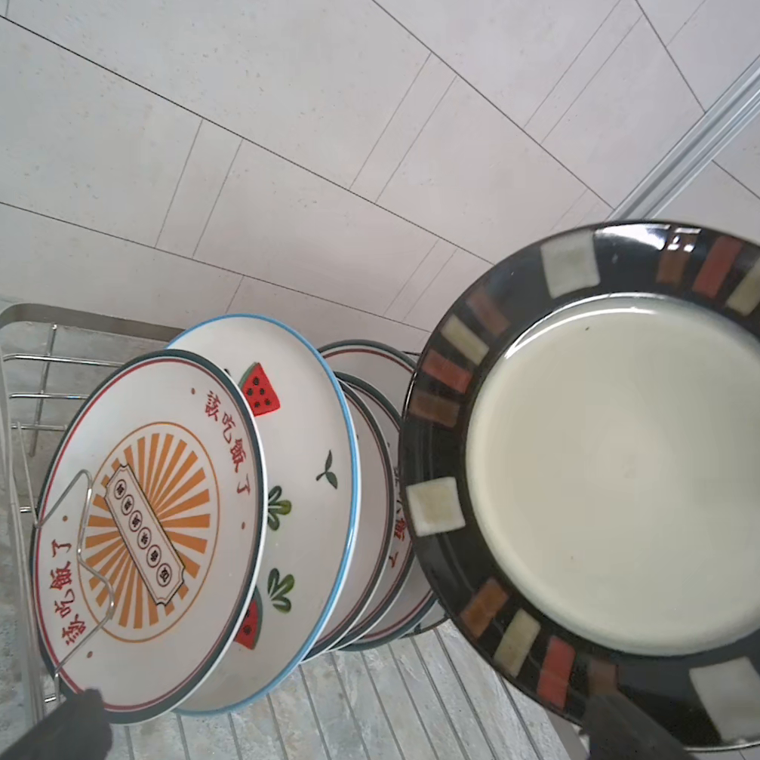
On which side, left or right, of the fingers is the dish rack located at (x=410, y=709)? right
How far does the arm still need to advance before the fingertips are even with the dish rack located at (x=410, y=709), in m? 0.216 m
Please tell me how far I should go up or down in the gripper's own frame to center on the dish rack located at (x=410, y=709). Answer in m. down by 0.293 m
